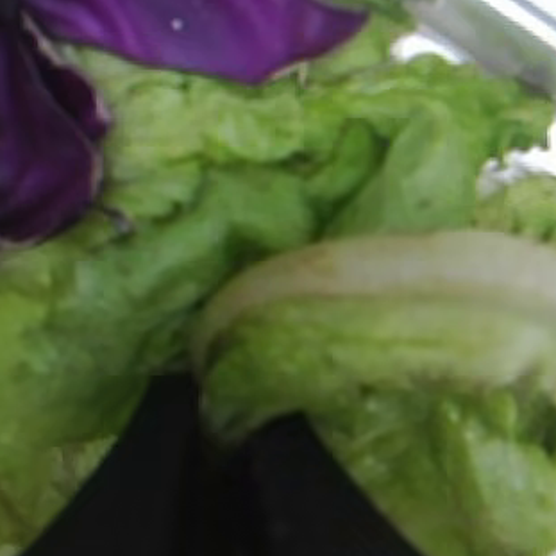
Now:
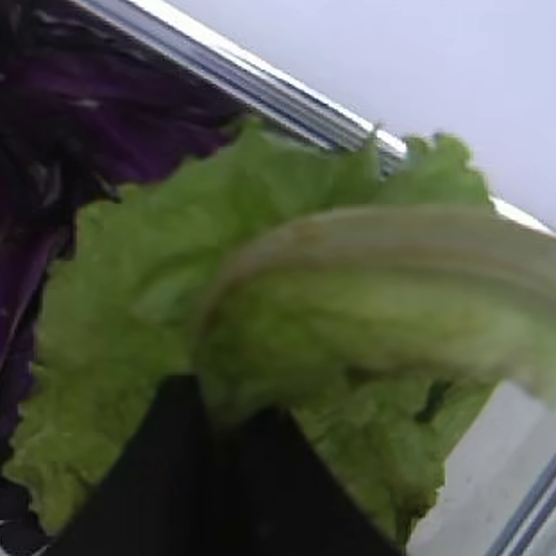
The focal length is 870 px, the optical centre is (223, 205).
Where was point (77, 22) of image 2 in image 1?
out of view
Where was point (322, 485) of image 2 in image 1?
on the gripper
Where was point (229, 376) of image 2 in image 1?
moved
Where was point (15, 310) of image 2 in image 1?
out of view
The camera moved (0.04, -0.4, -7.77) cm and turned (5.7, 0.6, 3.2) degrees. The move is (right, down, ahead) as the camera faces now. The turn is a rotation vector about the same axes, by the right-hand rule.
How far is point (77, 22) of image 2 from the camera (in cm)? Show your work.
In image 1: out of view, so can't triangulate
Depth ≈ 18.7 cm
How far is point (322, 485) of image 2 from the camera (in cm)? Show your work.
In image 1: it moves with the camera, so can't triangulate
Depth ≈ 8.9 cm
